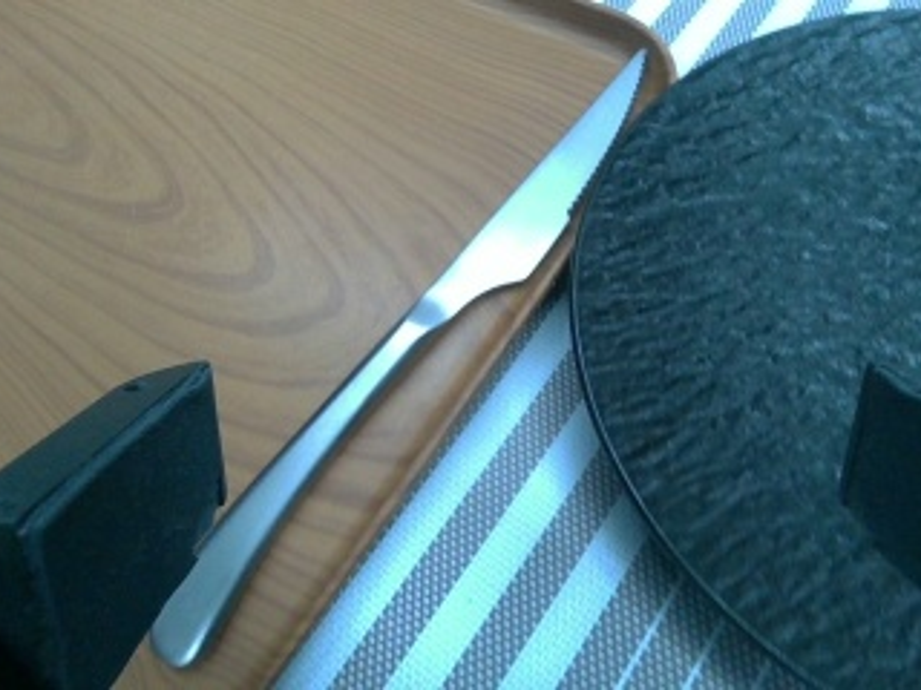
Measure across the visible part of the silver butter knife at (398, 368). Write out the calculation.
Actual span ≈ 21.5 cm
Endpoints: (156, 648), (635, 96)
Span in the image = sqrt((635 - 156)^2 + (648 - 96)^2) = 731 px
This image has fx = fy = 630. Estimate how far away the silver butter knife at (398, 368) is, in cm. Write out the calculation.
Depth = focal length * actual span / span in the image = 630 * 21.5 / 731 = 18.5 cm
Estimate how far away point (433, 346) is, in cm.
18.7
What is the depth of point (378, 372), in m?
0.181
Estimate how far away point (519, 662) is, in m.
0.155
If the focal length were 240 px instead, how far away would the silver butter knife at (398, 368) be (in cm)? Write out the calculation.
Depth = focal length * actual span / span in the image = 240 * 21.5 / 731 = 7.1 cm
